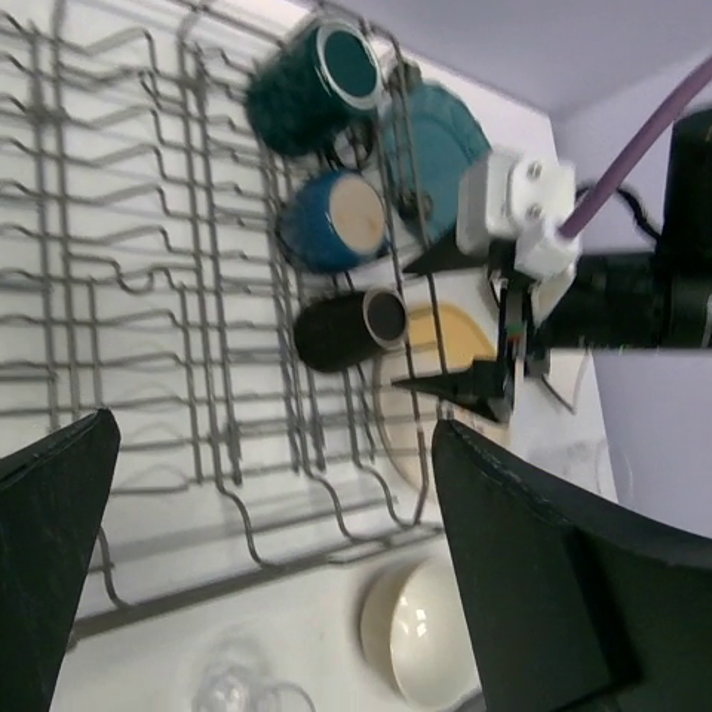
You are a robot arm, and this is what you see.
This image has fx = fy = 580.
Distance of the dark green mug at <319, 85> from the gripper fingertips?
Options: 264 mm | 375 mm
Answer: 375 mm
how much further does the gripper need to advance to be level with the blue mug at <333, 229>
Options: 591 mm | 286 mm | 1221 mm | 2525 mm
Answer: 286 mm
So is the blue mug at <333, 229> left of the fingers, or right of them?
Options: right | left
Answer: right
